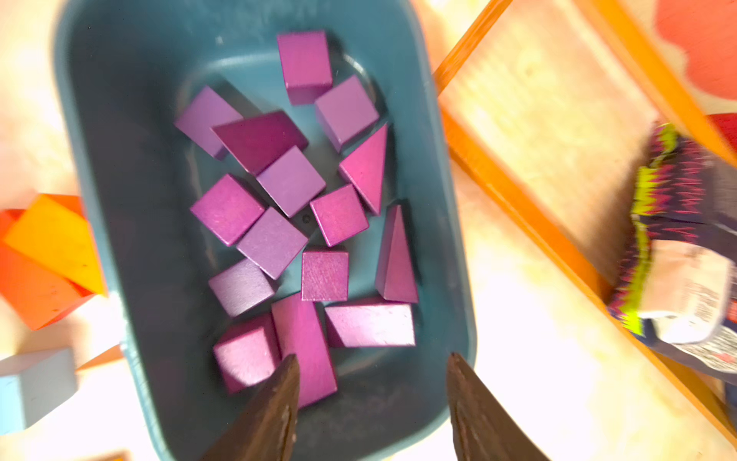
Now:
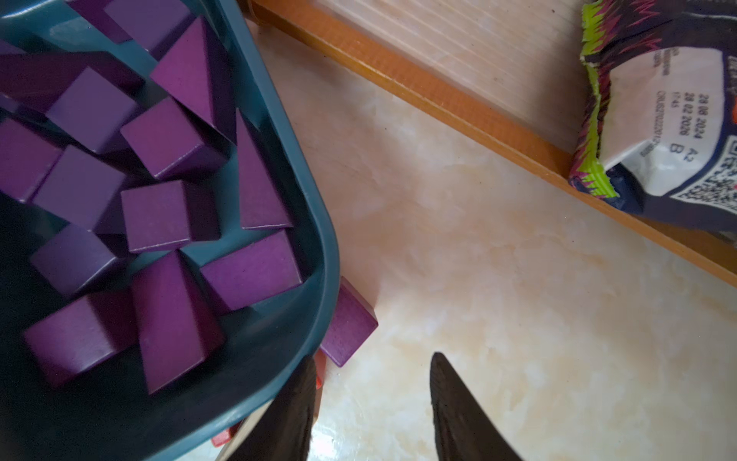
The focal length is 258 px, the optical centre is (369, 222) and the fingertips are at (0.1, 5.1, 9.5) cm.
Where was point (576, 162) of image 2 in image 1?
[617, 299]
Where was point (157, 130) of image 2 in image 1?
[338, 210]
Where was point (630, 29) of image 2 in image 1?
[675, 214]
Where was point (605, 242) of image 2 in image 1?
[609, 344]
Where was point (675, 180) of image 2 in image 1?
[681, 339]
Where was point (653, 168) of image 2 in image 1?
[670, 327]
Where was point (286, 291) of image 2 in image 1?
[402, 349]
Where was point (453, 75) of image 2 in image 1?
[537, 193]
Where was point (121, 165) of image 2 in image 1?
[303, 230]
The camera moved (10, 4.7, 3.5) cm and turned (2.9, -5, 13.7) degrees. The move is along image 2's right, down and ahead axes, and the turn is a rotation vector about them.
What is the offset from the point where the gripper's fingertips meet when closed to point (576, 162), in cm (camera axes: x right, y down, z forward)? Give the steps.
Same point in image 1: (617, 299)
Lens distortion: small
With the camera's turn undone = (617, 299) rotated by (-2.9, 5, -13.7) degrees = (682, 251)
Parallax in x = 682 - 576 = 106 px
Pixels from centre = 682 - 369 = 313 px
Depth = (focal length * move right - pixels from centre * move ahead) / parallax = (258 * 10 - 313 * 3.5) / 106 = (2580 - 1095.5) / 106 = 1484.5 / 106 = 14.0 cm
Right of the camera ~ 11.2 cm
Down from the camera ~ -3.0 cm
From the fingertips = (right, down, depth) - fingertips = (11.2, -3.0, 14.0) - (0.1, 5.1, 9.5) = (11.1, -8.1, 4.5) cm
Would closing now pinch that exact spot? no
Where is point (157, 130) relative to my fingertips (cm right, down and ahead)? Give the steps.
Same point in image 1: (338, 210)
Lens distortion: small
With the camera's turn undone = (338, 210) rotated by (-2.9, 5, -13.7) degrees = (360, 228)
Parallax in x = 360 - 157 = 203 px
Pixels from centre = 360 - 369 = -9 px
Depth = (focal length * move right - pixels from centre * move ahead) / parallax = (258 * 10 - (-9) * 3.5) / 203 = (2580 - (-31.5)) / 203 = 2611.5 / 203 = 12.9 cm
Right of the camera ~ -10.6 cm
Down from the camera ~ -4.3 cm
From the fingertips = (right, down, depth) - fingertips = (-10.6, -4.3, 12.9) - (0.1, 5.1, 9.5) = (-10.7, -9.4, 3.4) cm
Would closing now pinch that exact spot? no
